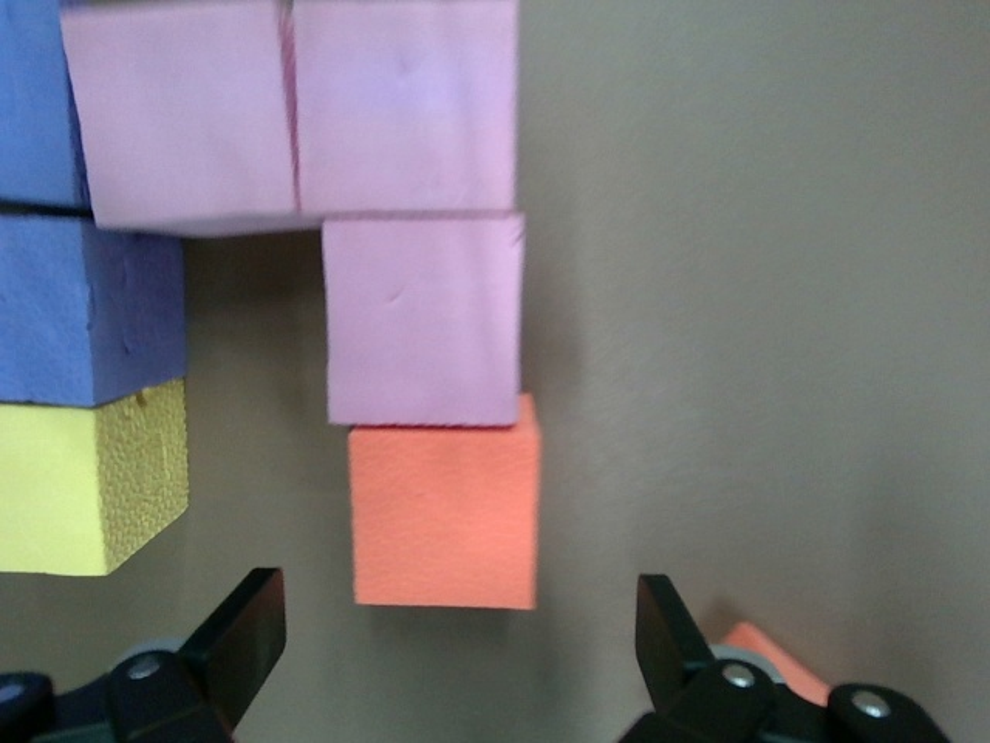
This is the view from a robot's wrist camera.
Does a 7.7cm opening suffice to grasp the pink cubes across its width? Yes or no?
Yes

Before I pick it up, is the orange cube at 446,499 wider than 10cm? Yes or no?
No

distance the pink cubes at 419,310 and the yellow cube at 85,472
Use a full sentence.
The pink cubes and the yellow cube at 85,472 sit about 12.2cm from each other.

